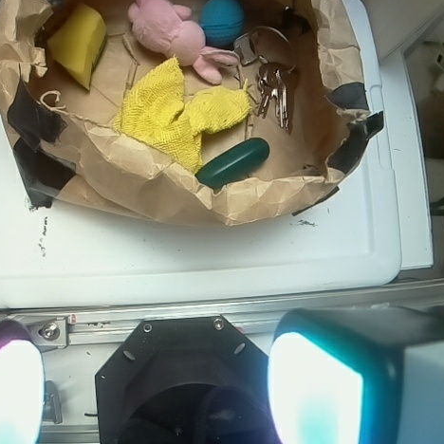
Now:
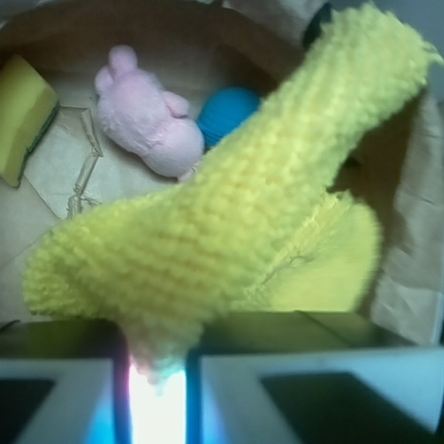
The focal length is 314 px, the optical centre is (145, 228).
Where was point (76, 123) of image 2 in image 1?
[119, 46]
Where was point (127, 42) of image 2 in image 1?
out of view
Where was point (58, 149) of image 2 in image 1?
[111, 64]
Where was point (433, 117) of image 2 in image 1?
out of view
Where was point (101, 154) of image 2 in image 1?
[138, 63]
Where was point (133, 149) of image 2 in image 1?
[160, 47]
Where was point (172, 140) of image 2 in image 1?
[183, 33]
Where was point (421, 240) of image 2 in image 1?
[331, 17]
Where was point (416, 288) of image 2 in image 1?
[340, 46]
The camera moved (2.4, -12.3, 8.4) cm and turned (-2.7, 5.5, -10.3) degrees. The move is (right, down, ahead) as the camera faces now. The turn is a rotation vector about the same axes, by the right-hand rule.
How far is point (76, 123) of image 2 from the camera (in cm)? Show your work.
Same point in image 1: (119, 46)
Lens distortion: too large to triangulate
Depth ≈ 19.4 cm
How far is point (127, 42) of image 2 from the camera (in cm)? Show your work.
Same point in image 1: out of view, so can't triangulate
Depth ≈ 17.2 cm
